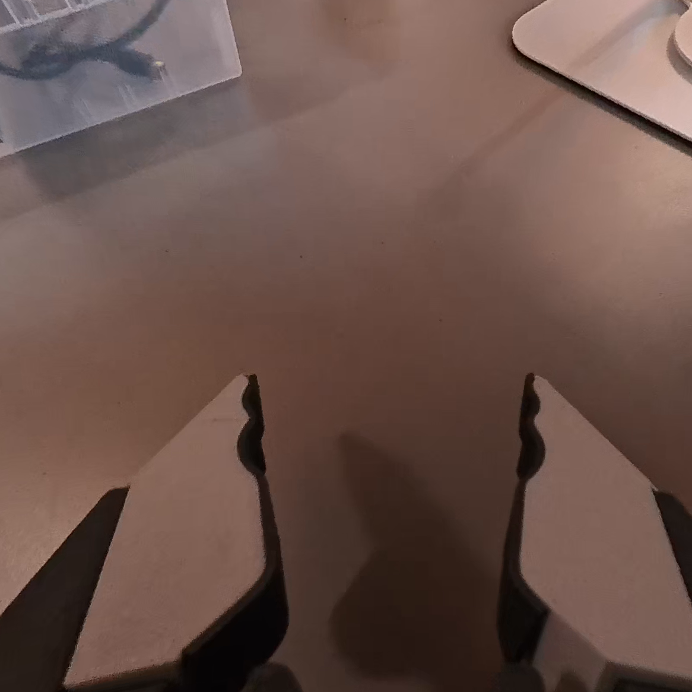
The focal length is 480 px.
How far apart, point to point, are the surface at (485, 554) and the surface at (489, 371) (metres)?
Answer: 0.071
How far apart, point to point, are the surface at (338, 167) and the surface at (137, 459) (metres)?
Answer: 0.170
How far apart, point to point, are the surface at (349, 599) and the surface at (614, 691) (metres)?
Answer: 0.107
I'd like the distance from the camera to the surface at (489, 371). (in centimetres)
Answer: 18.5
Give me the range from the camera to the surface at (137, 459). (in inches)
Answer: 7.2
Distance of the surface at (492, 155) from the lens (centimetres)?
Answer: 25.2
